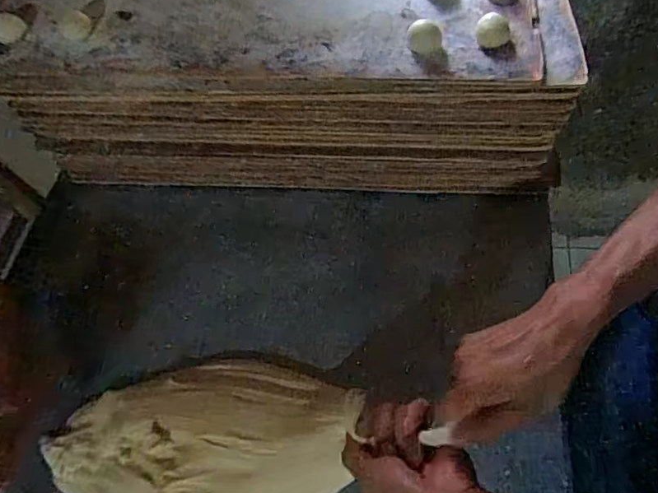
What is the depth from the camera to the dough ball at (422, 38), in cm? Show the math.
Edge pixels: (425, 19), (425, 57)
Actual size across the view: about 3.7 cm
Size in pixels = 57 - 19 = 38 px
Focal length: about 500 px
Distance = focal length * actual size / size in pixels = 500 * 3.7 / 38 = 48.7 cm
